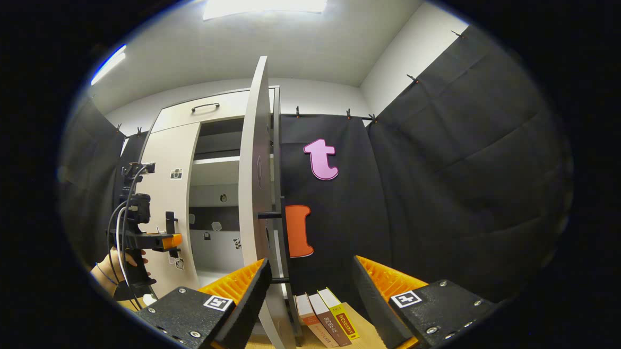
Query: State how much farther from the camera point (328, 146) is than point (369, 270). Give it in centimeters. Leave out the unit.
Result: 81.9
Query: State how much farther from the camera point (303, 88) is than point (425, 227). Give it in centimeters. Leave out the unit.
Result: 107.5
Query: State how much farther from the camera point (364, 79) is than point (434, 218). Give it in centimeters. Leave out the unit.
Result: 115.3
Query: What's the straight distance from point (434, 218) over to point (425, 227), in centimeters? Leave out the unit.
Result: 6.4
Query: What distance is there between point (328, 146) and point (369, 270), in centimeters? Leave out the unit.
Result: 86.2
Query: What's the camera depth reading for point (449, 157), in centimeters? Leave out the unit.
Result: 49.9
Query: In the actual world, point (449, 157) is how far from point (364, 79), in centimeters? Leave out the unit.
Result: 171.3
